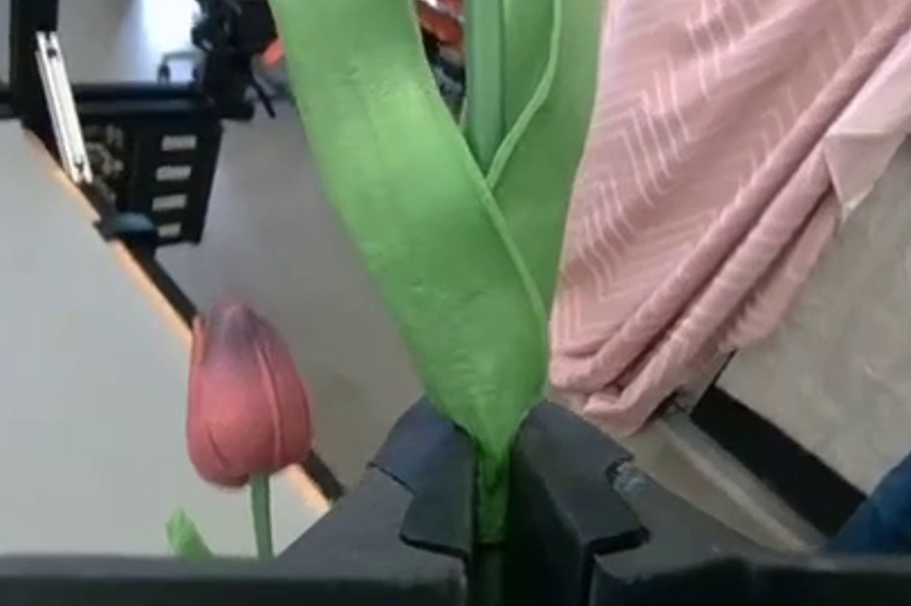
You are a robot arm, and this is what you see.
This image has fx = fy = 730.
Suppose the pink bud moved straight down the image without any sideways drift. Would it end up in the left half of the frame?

yes

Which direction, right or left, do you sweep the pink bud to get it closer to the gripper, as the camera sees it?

right

